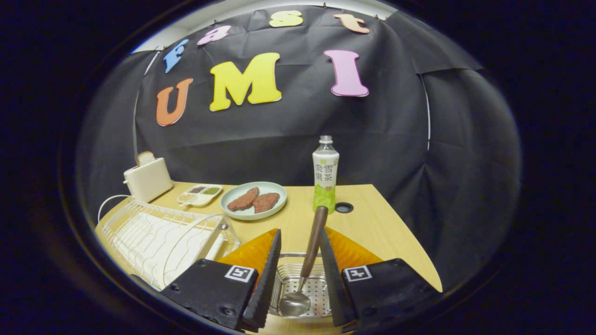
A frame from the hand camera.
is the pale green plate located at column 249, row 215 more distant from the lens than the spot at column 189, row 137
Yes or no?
No
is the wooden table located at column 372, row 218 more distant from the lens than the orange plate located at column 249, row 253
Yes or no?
Yes
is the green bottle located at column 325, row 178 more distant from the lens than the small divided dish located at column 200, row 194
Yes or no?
No
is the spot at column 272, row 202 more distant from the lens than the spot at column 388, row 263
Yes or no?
Yes
